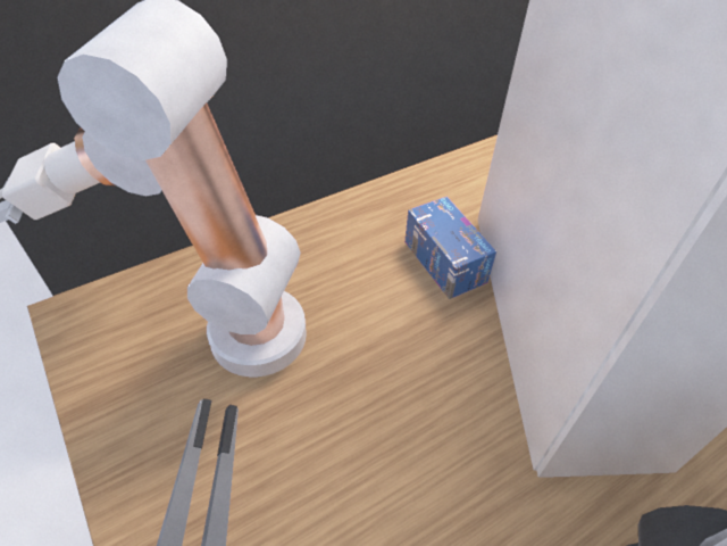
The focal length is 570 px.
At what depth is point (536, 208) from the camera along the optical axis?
24.31 inches

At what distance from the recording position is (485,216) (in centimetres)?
84.4

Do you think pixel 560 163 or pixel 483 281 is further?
pixel 483 281

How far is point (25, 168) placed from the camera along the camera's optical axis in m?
0.67

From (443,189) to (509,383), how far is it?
1.205ft

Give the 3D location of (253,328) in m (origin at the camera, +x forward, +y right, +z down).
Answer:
(0.632, -0.119, 0.060)

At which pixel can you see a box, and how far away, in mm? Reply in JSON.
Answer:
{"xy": [449, 247], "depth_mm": 762}

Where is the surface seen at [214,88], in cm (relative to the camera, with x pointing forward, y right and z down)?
(50.2, -12.9, -16.1)

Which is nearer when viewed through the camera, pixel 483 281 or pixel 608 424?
pixel 608 424

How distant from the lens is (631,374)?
18.15 inches

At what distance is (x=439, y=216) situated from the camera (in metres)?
0.80

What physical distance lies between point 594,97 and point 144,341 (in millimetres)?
590

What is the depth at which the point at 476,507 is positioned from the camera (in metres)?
0.61

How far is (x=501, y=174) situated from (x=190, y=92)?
43.8cm

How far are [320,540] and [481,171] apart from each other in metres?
0.64

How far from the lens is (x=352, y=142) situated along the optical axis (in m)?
1.24

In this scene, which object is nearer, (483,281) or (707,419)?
(707,419)

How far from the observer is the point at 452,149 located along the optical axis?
1426 millimetres
